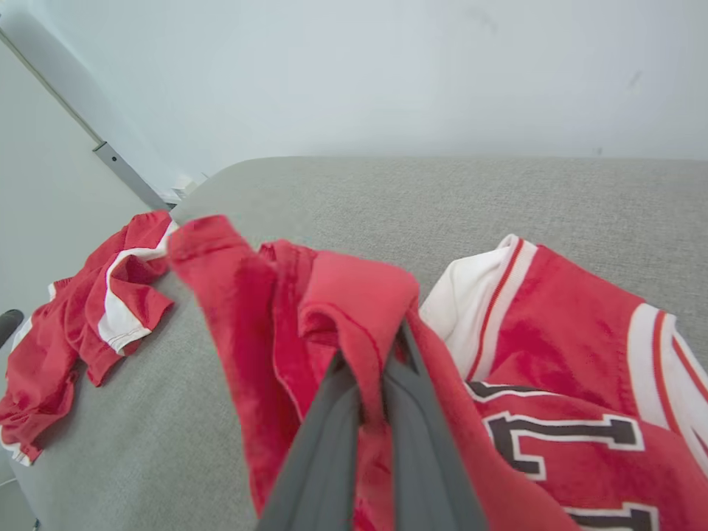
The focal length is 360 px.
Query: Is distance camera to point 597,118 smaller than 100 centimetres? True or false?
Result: true
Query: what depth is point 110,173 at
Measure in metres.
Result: The camera is 1.020 metres from point 110,173.
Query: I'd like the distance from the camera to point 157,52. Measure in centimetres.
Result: That's 76.1 centimetres.
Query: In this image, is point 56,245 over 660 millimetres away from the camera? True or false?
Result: true
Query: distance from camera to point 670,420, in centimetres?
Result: Around 14.2 centimetres.
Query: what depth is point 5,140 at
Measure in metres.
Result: Estimated at 0.839 metres.
